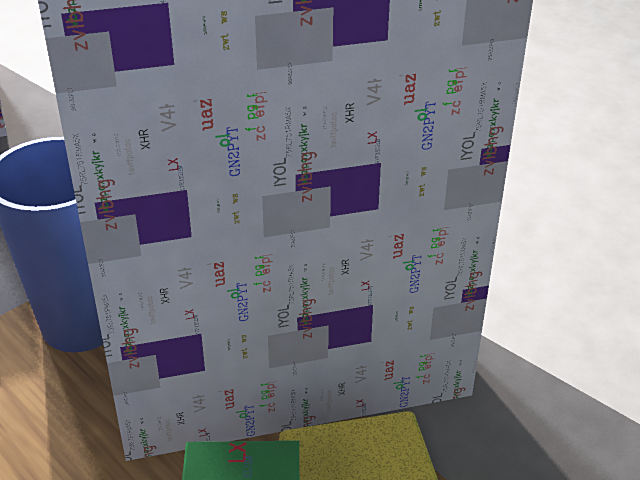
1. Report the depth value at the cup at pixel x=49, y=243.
51.3 centimeters
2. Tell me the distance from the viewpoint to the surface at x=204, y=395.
49.8 centimeters
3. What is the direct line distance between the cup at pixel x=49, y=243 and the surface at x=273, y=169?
15.6 centimeters
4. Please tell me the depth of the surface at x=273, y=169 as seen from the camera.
42.0 centimeters
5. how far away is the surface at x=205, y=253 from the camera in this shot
44.0 centimeters
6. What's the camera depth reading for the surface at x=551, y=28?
244.7 centimeters
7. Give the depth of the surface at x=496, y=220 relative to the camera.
47.1 centimeters
